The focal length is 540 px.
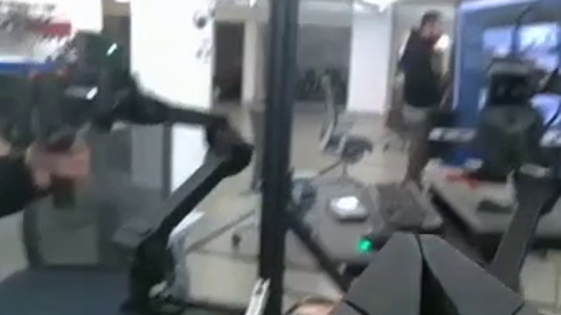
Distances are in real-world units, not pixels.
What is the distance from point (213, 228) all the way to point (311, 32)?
1.881 m

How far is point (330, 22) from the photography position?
4.579m

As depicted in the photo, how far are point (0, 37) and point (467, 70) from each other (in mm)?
3700

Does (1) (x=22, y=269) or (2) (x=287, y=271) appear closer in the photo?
(2) (x=287, y=271)

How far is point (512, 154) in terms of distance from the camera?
20.79 inches

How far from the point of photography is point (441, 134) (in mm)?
596

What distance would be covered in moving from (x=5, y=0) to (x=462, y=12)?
11.762 ft

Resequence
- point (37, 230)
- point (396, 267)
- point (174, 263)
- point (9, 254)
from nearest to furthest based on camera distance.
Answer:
point (396, 267) < point (174, 263) < point (37, 230) < point (9, 254)

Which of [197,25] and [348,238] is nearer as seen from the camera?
[348,238]

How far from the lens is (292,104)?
2.754 ft

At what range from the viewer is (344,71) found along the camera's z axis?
4615mm

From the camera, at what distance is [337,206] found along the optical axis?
144.6cm

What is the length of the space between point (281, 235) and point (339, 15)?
3945 millimetres

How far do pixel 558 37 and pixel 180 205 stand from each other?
843 mm

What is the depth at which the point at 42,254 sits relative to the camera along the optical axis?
192.7cm

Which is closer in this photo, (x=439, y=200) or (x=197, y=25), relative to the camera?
(x=439, y=200)

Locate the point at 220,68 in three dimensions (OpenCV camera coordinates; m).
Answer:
(-0.469, -0.724, 4.526)

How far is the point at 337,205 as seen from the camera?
4.794 ft

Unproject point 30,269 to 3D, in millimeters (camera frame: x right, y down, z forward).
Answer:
(-826, 379, 1947)

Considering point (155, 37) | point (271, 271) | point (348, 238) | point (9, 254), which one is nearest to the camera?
point (271, 271)

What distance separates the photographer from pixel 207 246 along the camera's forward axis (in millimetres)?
3675

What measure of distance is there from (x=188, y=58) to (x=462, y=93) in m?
3.144

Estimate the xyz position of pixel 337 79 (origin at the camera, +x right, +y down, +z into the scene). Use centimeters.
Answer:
(50.3, -66.9, 464.0)
